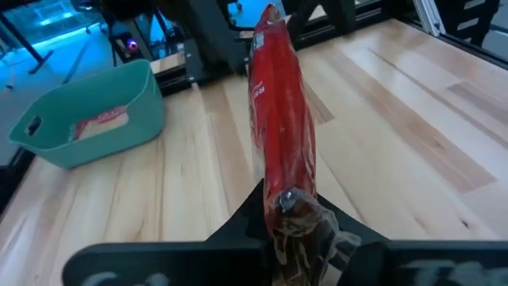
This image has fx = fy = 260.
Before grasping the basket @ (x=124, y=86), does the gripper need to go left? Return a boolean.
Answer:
True
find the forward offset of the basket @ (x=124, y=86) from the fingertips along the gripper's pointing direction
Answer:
36.3 cm from the fingertips.
